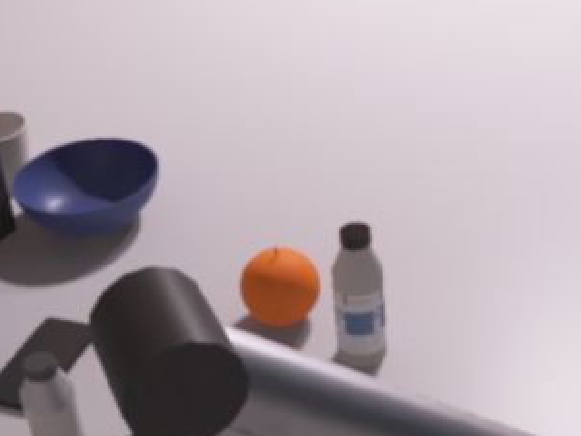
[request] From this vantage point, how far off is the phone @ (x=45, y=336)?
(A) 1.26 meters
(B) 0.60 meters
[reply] (A) 1.26 meters
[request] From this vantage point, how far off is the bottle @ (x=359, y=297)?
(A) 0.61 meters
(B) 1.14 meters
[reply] (B) 1.14 meters
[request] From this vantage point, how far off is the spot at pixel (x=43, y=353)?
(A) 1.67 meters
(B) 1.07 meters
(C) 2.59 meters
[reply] (B) 1.07 meters
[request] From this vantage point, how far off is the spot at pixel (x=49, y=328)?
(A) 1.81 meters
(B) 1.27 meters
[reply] (B) 1.27 meters
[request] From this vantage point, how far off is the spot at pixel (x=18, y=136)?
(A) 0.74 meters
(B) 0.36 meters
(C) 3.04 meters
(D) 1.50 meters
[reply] (D) 1.50 meters
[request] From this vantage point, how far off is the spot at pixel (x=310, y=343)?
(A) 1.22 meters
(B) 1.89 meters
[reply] (A) 1.22 meters
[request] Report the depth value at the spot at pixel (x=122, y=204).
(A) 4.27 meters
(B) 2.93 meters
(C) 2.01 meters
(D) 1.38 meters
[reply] (D) 1.38 meters
